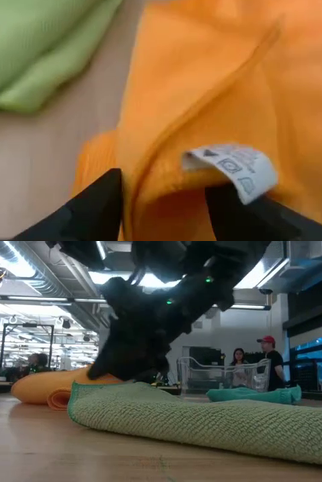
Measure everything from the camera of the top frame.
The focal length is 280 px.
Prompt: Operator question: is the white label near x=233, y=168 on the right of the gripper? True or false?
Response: true

